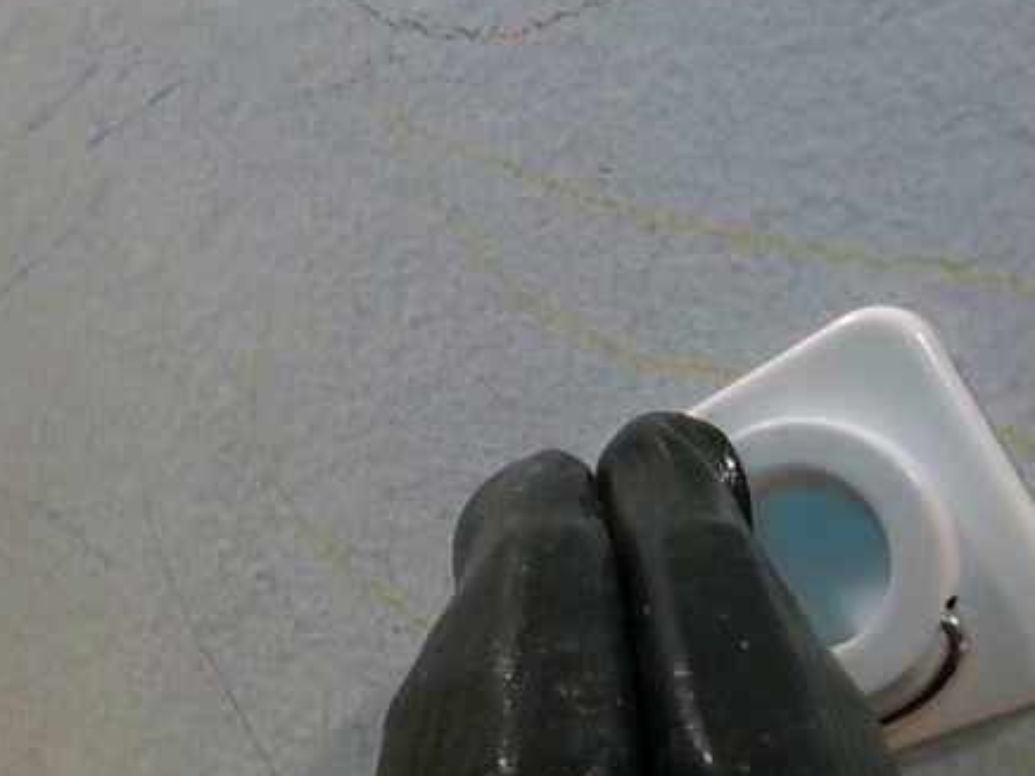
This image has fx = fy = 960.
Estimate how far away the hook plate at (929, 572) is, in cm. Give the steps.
Physical size ≈ 4.1 cm
Edge pixels: (792, 348), (1015, 712)
Size in pixels = sqrt((1015 - 792)^2 + (712 - 348)^2) = 427 px
Depth = focal length * physical size / size in pixels = 960 * 4.1 / 427 = 9.2 cm
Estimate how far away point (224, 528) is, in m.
0.157
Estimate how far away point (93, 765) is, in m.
0.175
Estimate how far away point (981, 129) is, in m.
0.093
